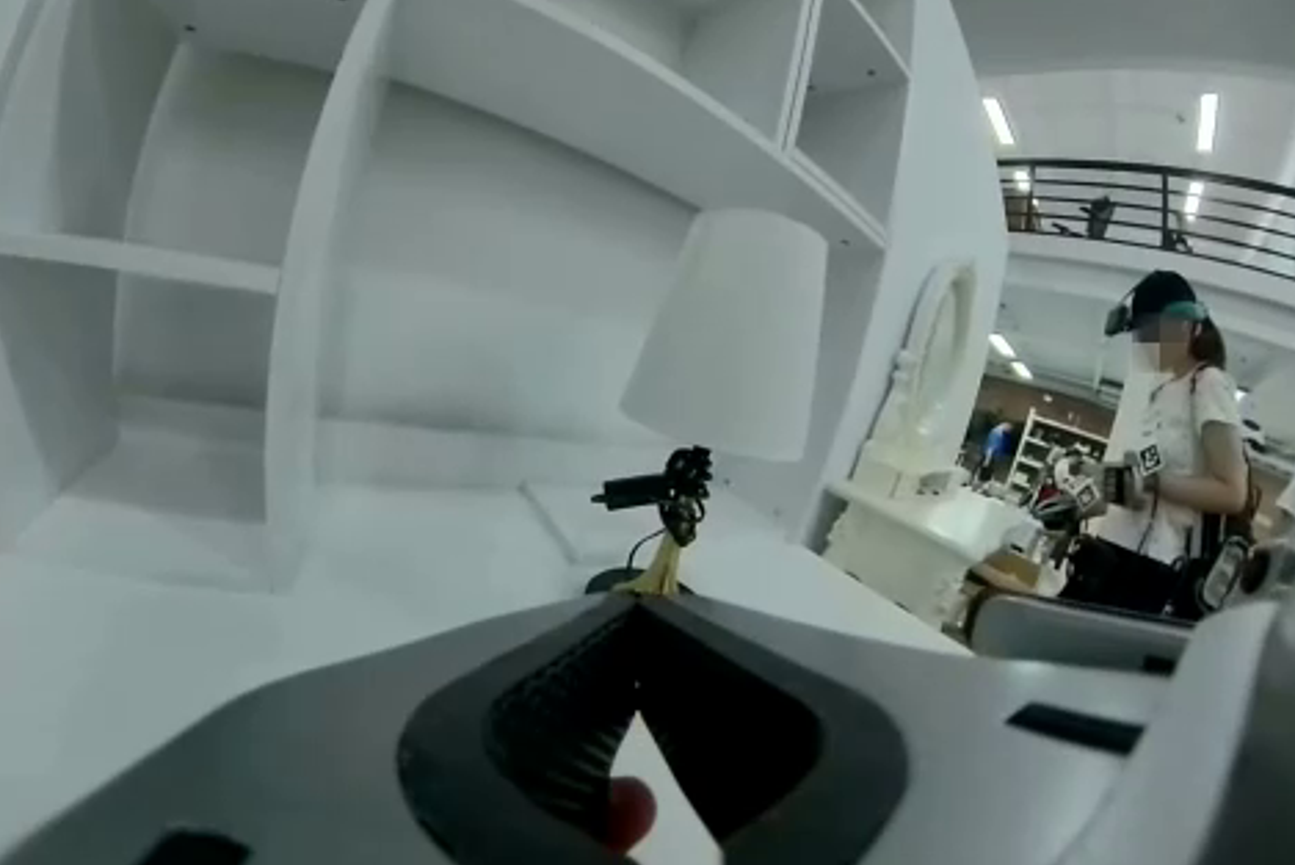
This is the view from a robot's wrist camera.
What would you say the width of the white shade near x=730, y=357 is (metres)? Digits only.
0.120

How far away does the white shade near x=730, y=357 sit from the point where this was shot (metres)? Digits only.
0.275

